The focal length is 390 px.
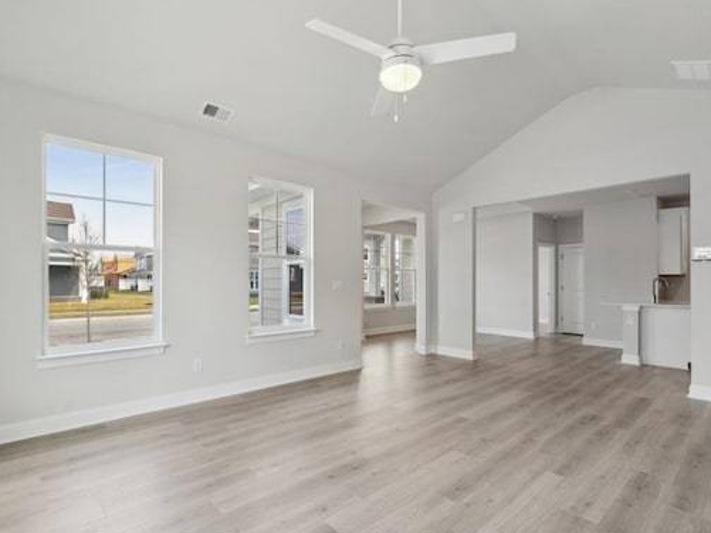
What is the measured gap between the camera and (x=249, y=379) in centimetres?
457

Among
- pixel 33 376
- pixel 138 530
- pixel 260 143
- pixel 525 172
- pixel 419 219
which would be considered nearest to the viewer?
pixel 138 530

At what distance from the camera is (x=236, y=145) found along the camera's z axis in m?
4.49

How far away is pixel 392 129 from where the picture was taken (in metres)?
5.03

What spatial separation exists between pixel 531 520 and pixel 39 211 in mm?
4211

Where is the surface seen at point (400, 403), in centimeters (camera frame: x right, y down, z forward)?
(48, 146, 416)

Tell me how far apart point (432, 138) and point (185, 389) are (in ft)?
14.4

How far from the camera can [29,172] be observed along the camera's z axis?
323cm

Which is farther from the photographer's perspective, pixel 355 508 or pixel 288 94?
pixel 288 94

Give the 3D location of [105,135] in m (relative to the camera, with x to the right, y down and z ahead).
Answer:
(-2.29, -1.20, 3.61)

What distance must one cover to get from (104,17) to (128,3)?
22 cm

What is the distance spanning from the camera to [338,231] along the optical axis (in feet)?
18.2

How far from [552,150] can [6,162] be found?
20.2ft

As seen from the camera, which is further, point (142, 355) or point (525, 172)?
point (525, 172)

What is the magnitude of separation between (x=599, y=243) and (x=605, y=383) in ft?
13.0

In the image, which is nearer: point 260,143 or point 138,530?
point 138,530

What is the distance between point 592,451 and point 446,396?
1621 mm

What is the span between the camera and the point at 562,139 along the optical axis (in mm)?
5528

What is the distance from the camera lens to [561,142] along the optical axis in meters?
5.54

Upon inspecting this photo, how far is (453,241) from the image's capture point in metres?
6.84

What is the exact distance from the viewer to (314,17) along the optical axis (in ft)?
10.9

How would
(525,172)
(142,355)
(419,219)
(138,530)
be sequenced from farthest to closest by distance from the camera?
(419,219), (525,172), (142,355), (138,530)

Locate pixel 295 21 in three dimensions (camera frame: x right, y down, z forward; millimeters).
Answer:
(-493, -2013, 3291)
